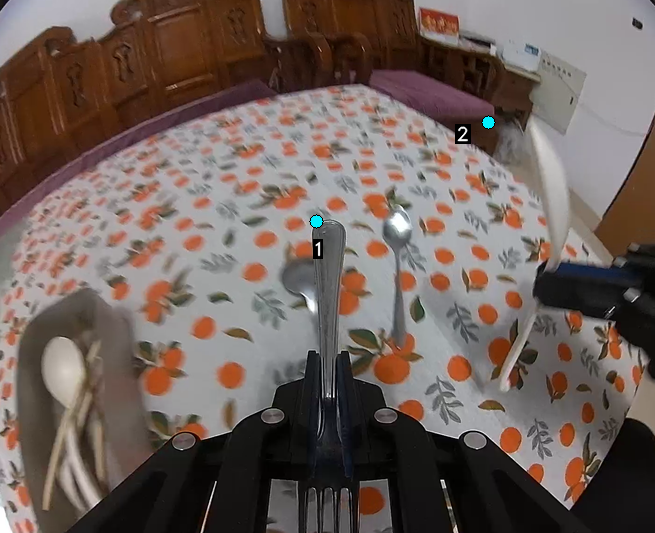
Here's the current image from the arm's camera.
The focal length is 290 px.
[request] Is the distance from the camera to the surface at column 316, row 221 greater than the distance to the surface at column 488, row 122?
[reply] no
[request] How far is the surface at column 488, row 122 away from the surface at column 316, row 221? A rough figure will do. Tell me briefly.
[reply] approx 108 centimeters
